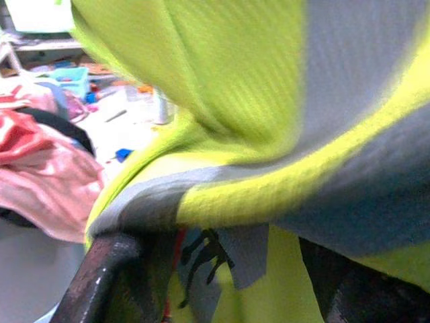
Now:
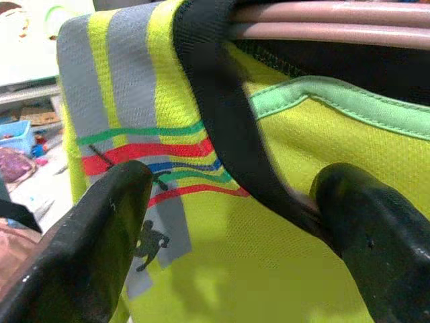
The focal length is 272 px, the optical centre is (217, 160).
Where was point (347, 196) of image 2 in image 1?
on the gripper
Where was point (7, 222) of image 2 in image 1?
[71, 141]
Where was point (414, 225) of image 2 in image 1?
on the gripper
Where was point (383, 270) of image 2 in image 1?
on the gripper
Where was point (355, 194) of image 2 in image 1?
on the gripper
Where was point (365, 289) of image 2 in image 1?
on the gripper
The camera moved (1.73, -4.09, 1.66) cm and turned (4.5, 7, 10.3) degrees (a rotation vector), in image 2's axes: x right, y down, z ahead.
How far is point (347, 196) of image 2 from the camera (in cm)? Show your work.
Match in image 1: it moves with the camera, so can't triangulate
Estimated depth ≈ 8.0 cm
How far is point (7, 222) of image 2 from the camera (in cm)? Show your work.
Match in image 1: (71, 141)
Lens distortion: small
Corrected for the turn = (71, 141) rotated by (-4.5, -7, -10.3) degrees = (26, 193)
Disparity in y = 193 − 222 = -29 px
Pixels from centre = 193 − 160 = 33 px
Depth = (focal length × move down − pixels from centre × move ahead) ÷ disparity = (272 × (-4.09) − 33 × 1.66) ÷ (-29) = (-1112.48 − 54.78) ÷ (-29) = -1167.26 ÷ (-29) = 40.3 cm
